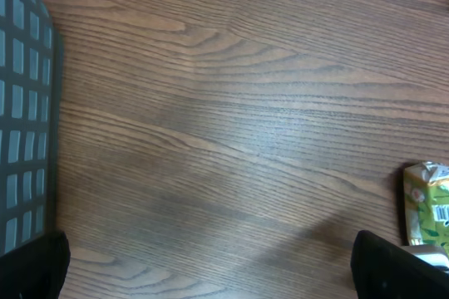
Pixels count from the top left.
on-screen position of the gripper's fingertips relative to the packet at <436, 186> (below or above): below
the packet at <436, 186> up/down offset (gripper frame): down 0.08 m
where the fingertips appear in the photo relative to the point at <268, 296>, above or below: above
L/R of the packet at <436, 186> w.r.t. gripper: right
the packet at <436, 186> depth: 0.27 m
